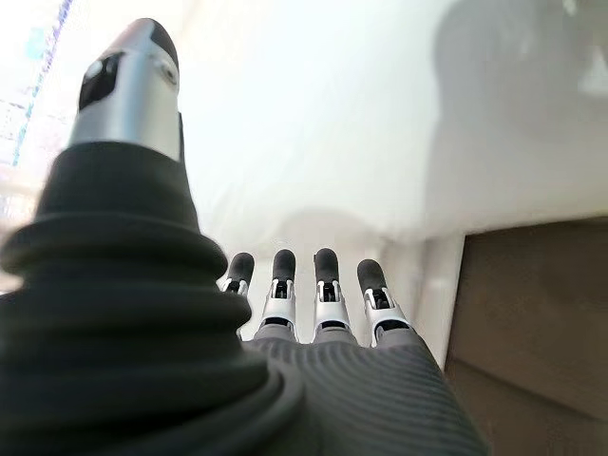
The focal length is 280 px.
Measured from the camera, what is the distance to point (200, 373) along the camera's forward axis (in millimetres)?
51

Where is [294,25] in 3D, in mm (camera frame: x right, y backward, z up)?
(16, -333, 246)

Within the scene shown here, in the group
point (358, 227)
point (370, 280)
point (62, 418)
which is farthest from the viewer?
point (358, 227)

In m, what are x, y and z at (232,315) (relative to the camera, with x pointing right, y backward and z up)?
(-0.011, -0.065, -0.020)

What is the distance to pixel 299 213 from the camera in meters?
0.322

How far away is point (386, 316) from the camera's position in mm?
124

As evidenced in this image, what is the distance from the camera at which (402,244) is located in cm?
31.1

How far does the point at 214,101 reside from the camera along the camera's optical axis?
442 mm

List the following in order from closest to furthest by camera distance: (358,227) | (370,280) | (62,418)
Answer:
(62,418), (370,280), (358,227)

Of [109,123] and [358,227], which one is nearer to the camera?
[109,123]

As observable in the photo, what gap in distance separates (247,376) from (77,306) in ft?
0.110

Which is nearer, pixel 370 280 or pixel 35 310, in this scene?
pixel 35 310

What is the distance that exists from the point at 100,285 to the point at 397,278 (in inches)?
12.96

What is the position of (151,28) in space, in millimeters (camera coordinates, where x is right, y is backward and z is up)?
(-33, -72, 52)

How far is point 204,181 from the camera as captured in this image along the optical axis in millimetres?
447

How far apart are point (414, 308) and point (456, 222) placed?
0.472ft

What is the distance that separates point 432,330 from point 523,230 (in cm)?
15.8

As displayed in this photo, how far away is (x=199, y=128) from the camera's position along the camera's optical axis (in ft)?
1.533

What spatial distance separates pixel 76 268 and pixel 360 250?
11.23 inches

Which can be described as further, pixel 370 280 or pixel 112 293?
pixel 370 280

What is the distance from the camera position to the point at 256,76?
0.375 metres

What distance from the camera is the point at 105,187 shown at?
53mm
